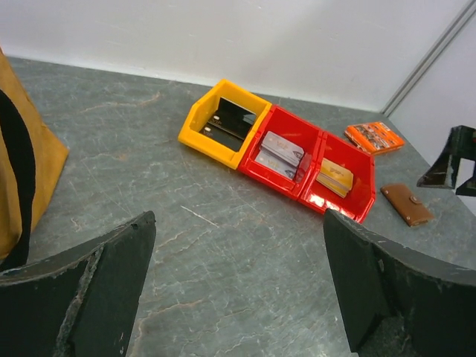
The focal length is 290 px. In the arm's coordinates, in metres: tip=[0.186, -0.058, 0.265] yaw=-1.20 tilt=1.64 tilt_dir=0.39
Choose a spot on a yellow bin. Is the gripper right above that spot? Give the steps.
Yellow bin: pixel (195, 123)
Spot straight below the gripper: (166, 350)
Gap right in the picture ≈ -0.019 m, ignoring height (the point only appears right of the landing spot because of the viewpoint)
Gap up in the picture ≈ 0.367 m
Picture right, in the arm's axes = (cos(yaw), sin(yaw)) = (cos(-1.20), sin(-1.20)) = (0.362, -0.932)
Picture up, in the arm's axes = (-sin(yaw), cos(yaw)) = (0.932, 0.362)
Move = gap right × picture right + gap up × picture up = -0.019 × (0.362, -0.932) + 0.367 × (0.932, 0.362) = (0.335, 0.151) m
New position = tip + move = (0.186, -0.058) + (0.335, 0.151) = (0.521, 0.093) m
Length of the move = √(0.335² + 0.151²) = 0.367 m
Lined up (within 0.02 m)? 0.367 ≥ 0.02, so no
